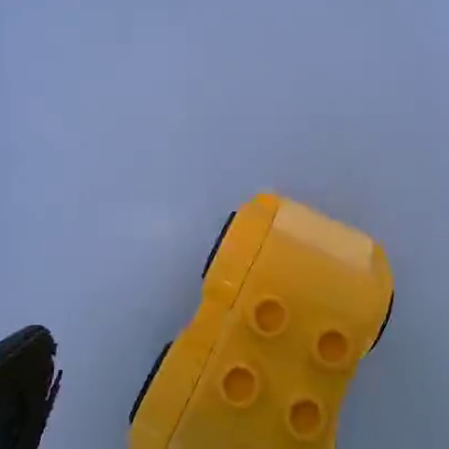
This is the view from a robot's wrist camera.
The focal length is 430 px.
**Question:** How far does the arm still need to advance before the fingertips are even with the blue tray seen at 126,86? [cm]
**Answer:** 11.5 cm

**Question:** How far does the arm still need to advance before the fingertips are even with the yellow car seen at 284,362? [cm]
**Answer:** 1.1 cm

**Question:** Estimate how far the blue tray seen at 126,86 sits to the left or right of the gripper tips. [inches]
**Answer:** 2.3 in to the left

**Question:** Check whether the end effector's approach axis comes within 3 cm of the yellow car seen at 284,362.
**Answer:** yes

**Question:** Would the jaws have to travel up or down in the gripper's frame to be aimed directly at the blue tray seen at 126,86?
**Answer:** up

